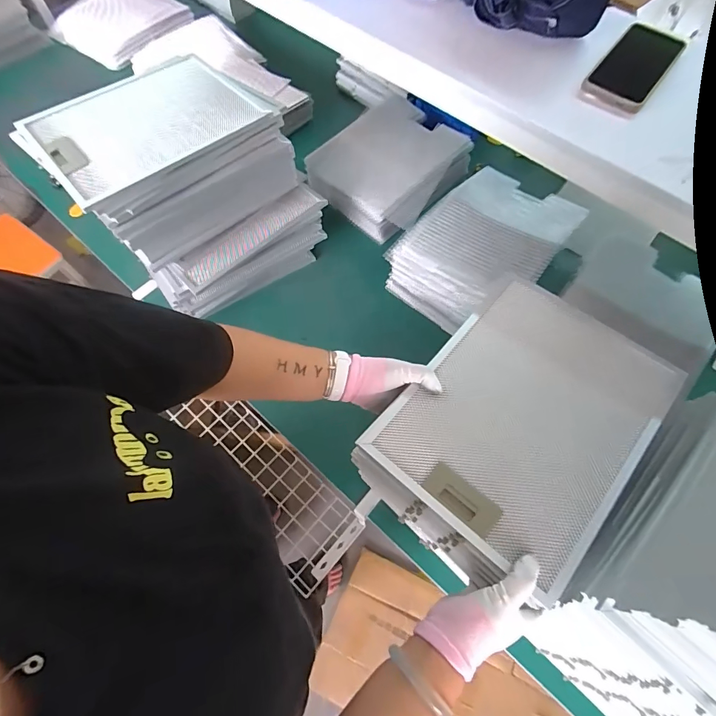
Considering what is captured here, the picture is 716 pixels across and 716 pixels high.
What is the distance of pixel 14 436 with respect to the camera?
199 mm

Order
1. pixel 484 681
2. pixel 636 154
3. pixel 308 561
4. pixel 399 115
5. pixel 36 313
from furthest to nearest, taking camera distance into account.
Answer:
pixel 484 681 → pixel 399 115 → pixel 308 561 → pixel 636 154 → pixel 36 313

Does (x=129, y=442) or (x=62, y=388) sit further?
(x=129, y=442)

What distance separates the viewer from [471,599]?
39.7 centimetres

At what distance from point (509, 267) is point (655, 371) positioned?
0.338m

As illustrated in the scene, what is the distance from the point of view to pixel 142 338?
344 millimetres

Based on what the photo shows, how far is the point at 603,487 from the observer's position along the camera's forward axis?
1.450ft

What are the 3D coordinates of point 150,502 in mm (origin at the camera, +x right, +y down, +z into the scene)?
(-135, 94, 255)

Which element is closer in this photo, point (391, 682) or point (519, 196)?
point (391, 682)

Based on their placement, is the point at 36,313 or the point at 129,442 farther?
the point at 129,442

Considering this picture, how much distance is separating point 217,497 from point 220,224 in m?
0.619

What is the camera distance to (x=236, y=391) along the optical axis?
1.549 ft

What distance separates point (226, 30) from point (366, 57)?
95.7 centimetres

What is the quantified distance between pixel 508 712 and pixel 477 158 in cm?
158.1

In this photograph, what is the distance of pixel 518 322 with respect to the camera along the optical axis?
0.543 m

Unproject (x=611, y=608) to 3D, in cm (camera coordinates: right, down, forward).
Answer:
(22.9, 22.7, 35.8)

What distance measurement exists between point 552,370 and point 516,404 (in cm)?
6.7

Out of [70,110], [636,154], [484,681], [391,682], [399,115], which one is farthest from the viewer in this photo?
[484,681]

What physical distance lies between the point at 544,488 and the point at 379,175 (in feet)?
2.511

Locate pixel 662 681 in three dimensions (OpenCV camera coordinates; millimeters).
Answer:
(304, 323, 395)

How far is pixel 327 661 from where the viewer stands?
122.8 centimetres

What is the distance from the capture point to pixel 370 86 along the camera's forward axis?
114.1 cm

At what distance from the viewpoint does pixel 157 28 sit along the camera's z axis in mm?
1253
